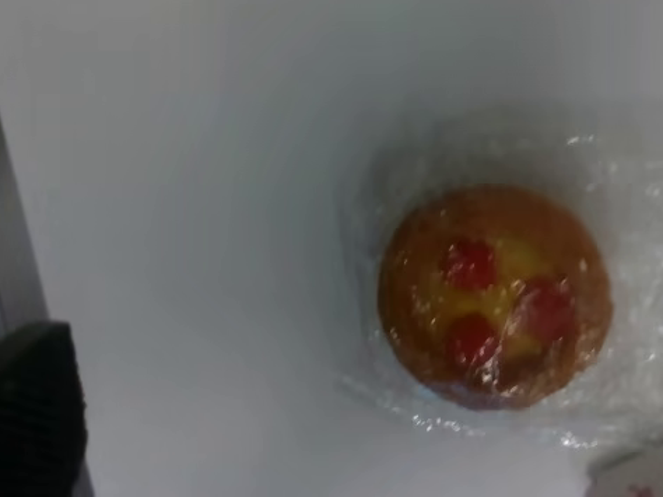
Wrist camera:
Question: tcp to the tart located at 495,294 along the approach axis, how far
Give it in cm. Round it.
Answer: 12

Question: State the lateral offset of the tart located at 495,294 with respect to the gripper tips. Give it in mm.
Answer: right 24

